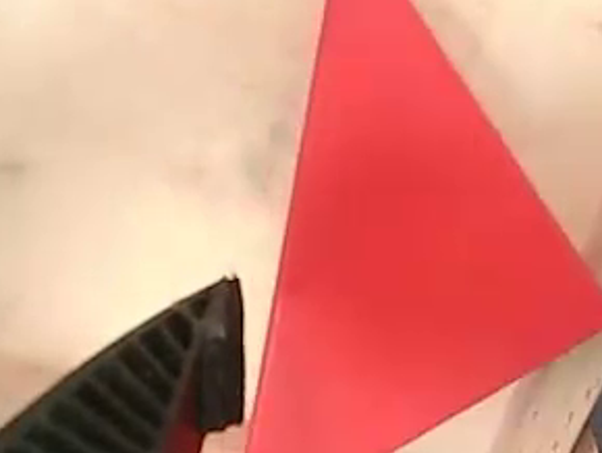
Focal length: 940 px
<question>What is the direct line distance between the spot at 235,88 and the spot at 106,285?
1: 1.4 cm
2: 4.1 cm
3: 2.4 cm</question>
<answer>2: 4.1 cm</answer>
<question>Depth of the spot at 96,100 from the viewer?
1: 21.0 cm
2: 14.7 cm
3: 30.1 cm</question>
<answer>2: 14.7 cm</answer>
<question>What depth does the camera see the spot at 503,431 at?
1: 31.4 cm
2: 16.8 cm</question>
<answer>2: 16.8 cm</answer>
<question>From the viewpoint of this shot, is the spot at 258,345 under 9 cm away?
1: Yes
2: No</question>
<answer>2: No</answer>
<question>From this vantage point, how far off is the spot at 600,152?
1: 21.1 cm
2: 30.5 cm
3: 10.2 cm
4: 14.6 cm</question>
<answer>4: 14.6 cm</answer>
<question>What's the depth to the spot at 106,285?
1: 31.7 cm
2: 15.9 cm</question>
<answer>2: 15.9 cm</answer>
